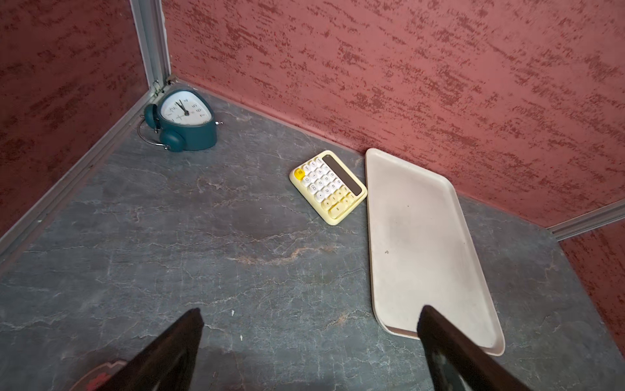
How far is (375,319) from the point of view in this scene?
13.52 inches

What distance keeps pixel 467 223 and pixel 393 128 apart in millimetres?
297

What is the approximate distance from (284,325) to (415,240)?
0.309 metres

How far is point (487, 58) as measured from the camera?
15.07 inches

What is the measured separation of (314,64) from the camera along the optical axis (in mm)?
430

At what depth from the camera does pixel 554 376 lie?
408 mm

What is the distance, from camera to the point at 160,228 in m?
0.303

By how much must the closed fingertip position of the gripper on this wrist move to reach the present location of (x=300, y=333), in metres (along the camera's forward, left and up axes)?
(0.204, 0.012, -0.125)

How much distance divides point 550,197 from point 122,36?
1.048 metres

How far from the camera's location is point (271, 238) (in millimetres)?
353

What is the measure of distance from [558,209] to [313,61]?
0.809 m

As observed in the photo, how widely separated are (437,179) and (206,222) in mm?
570

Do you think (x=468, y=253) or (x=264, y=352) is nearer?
(x=264, y=352)

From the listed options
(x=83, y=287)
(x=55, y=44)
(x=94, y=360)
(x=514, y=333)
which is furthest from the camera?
(x=514, y=333)

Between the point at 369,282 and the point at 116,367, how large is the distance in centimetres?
33.2

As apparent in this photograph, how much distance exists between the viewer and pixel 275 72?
0.452 meters

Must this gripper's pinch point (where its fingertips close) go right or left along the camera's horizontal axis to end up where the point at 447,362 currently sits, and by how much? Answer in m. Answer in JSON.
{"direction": "right", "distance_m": 0.050}

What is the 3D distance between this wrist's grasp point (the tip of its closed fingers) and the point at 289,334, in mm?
235

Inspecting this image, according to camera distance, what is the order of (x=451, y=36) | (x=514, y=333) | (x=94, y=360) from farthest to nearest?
(x=514, y=333)
(x=451, y=36)
(x=94, y=360)

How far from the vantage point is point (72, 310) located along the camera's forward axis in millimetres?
233

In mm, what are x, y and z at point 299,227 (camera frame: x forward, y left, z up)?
(381, 18, -54)

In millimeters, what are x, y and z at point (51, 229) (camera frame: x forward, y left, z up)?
(261, 306, -39)

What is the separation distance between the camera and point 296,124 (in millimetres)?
541

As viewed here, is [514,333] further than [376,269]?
Yes

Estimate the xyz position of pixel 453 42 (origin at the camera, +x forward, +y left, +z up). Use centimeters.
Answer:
(37.3, -24.3, 24.0)

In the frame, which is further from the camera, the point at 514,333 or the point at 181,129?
the point at 514,333

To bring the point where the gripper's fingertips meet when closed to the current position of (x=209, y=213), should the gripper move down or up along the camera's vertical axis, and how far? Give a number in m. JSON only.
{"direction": "up", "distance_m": 0.023}
